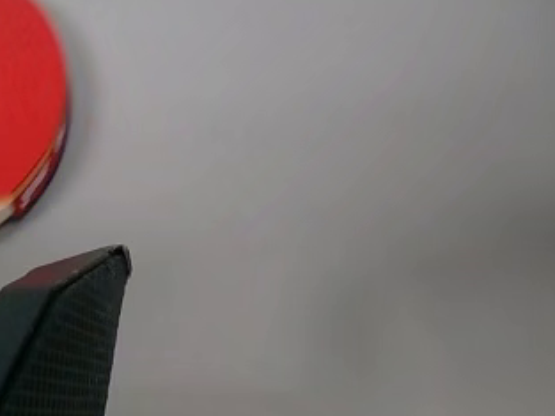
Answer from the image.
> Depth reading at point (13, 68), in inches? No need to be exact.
11 in
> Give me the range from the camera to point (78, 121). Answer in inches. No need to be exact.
12 in
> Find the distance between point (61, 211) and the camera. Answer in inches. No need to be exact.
10 in
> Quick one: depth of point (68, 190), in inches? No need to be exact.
11 in
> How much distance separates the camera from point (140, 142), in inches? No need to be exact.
11 in
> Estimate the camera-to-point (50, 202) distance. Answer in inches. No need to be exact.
10 in
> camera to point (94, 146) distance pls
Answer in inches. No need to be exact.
11 in
